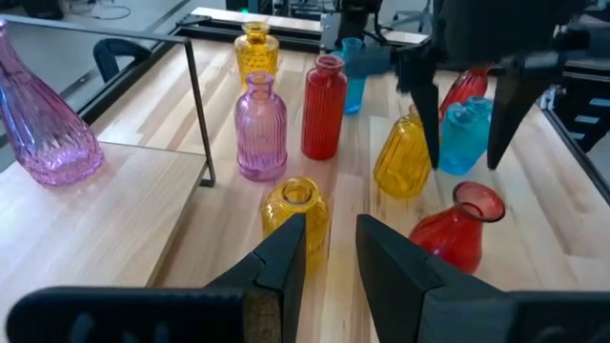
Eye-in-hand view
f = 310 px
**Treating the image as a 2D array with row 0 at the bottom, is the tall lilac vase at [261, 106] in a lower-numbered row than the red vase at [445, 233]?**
no

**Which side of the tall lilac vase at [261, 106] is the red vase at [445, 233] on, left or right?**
right

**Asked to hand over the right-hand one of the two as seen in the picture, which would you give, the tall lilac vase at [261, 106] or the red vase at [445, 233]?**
the red vase

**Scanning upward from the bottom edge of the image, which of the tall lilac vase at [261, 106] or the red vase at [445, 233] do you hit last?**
the tall lilac vase

